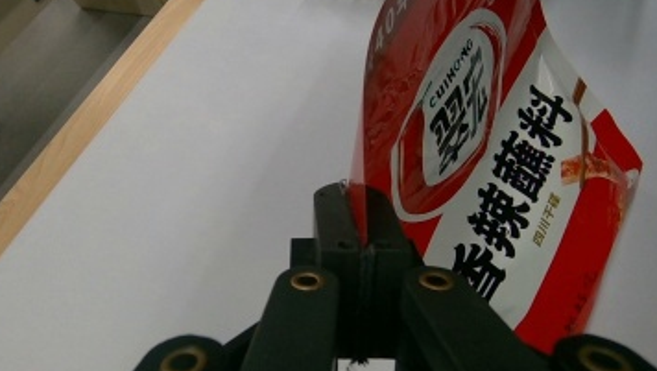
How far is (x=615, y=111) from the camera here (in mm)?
273

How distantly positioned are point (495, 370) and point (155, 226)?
0.303 metres

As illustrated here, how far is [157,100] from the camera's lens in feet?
1.274

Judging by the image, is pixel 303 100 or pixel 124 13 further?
pixel 124 13

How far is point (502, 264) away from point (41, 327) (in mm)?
322

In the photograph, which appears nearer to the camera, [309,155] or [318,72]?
[309,155]

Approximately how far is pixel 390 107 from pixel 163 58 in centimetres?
38.2

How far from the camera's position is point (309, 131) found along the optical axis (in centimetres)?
32.4

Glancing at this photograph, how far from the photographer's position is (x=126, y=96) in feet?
1.324

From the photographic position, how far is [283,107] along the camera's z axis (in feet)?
1.128

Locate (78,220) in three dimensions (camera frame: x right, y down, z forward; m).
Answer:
(-0.217, 0.030, 0.333)

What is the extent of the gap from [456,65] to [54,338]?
1.060 feet

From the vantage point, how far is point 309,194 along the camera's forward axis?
0.294m

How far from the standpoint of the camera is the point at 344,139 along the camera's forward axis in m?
0.312

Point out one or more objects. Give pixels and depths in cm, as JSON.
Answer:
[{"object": "packet", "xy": [486, 157], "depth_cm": 17.6}]

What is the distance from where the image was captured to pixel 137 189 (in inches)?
13.22

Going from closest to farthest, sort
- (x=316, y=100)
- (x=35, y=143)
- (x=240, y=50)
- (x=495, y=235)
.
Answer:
(x=495, y=235), (x=316, y=100), (x=240, y=50), (x=35, y=143)

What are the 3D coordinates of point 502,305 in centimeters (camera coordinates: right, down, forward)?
(7.8, 5.4, 18.3)
